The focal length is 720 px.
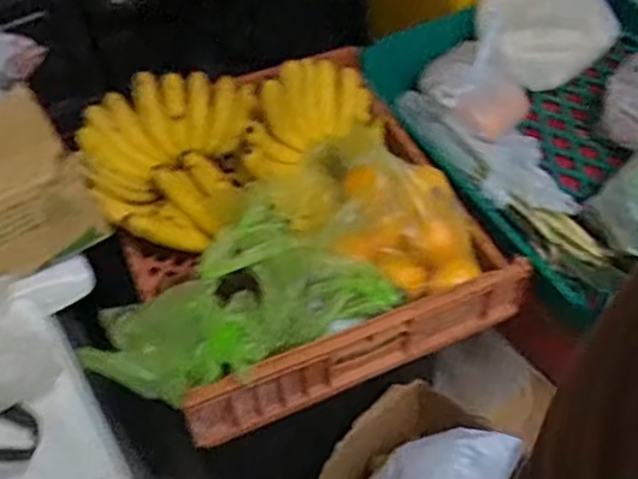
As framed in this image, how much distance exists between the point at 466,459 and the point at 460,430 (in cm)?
5.0

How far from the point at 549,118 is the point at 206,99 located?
0.653 metres

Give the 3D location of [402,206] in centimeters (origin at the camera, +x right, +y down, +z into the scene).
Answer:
(11.2, -4.4, 94.0)

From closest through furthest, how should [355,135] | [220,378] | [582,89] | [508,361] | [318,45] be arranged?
[220,378] → [355,135] → [582,89] → [508,361] → [318,45]

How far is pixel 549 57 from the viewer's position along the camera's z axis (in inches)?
56.24

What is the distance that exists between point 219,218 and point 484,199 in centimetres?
43.1

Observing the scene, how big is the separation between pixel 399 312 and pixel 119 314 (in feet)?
1.152

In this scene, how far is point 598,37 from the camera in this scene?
1.420 m

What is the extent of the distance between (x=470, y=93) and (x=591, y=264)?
1.246 ft

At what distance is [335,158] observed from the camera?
1050 mm

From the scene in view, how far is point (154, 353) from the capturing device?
822 millimetres

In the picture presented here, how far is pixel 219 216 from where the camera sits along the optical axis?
3.583 feet

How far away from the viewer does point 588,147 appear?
1.300 meters

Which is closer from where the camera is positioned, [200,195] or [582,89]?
[200,195]

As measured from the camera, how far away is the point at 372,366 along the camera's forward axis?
0.993 metres

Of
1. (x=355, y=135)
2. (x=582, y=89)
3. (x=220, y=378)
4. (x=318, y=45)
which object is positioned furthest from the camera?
(x=318, y=45)

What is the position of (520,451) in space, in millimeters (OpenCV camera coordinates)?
(341, 357, 1199)

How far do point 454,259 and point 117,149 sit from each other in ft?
1.691

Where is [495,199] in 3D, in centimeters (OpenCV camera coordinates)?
(29.5, -6.7, 117.5)

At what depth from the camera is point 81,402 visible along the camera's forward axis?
2.227ft

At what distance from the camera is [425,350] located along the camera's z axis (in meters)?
1.023

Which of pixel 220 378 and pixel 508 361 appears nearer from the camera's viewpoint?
pixel 220 378

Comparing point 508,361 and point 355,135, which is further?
point 508,361
